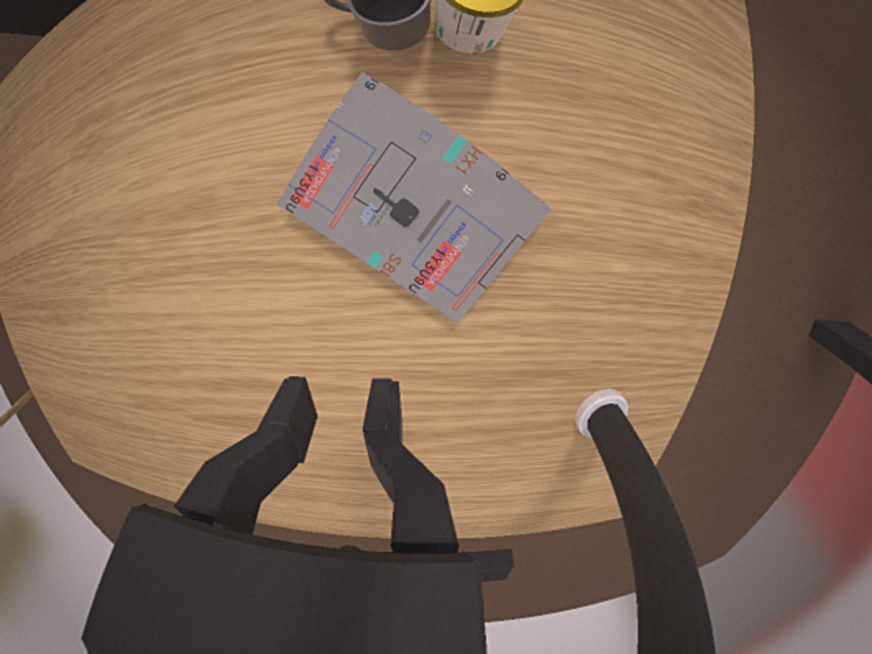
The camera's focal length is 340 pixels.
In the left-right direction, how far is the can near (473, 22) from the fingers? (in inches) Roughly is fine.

3 inches right

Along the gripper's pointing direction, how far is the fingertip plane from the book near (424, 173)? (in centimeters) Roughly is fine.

26 centimeters

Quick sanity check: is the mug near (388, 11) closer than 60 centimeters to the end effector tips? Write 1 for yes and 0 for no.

1

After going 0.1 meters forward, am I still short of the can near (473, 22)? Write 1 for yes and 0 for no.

1

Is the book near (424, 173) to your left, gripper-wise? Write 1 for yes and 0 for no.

0

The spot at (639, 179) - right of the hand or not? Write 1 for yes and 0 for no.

1

